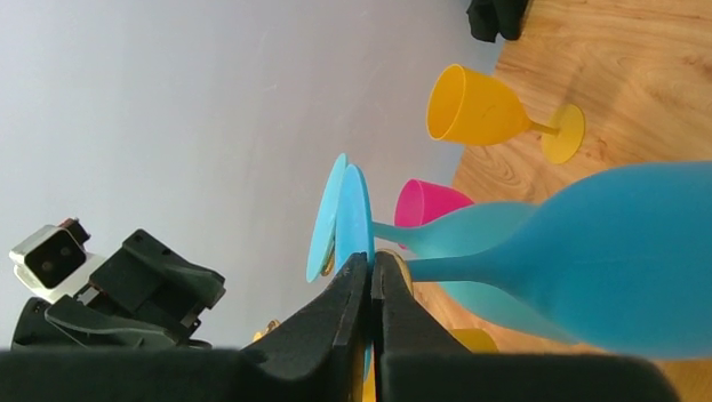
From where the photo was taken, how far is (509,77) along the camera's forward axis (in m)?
0.712

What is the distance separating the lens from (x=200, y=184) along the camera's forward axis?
808 millimetres

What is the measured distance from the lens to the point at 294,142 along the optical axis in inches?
31.78

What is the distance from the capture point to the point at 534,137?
0.634 metres

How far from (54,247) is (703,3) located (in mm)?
621

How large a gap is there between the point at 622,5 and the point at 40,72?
74.3 cm

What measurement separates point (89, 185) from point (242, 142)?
23.7 cm

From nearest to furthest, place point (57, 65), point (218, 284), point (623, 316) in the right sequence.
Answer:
point (623, 316), point (218, 284), point (57, 65)

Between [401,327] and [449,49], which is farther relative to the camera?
[449,49]

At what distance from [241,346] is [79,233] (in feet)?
1.847

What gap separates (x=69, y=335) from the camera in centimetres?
43.1

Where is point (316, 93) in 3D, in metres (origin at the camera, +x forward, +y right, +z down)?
(0.779, -0.061, -0.170)

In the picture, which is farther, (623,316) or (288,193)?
(288,193)

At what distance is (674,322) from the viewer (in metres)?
0.153

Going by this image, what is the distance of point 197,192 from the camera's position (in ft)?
2.665

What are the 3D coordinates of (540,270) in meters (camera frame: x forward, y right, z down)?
(0.164, 0.063, 0.024)

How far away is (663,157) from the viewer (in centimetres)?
44.1

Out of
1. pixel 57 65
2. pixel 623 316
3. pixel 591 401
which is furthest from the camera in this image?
pixel 57 65

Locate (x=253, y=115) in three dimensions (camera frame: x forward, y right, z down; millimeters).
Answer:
(775, -158, -132)

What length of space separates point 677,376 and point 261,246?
0.663 m

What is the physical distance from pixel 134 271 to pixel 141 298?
2.7cm

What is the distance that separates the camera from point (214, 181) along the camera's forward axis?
810mm

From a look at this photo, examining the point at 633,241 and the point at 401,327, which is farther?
the point at 633,241
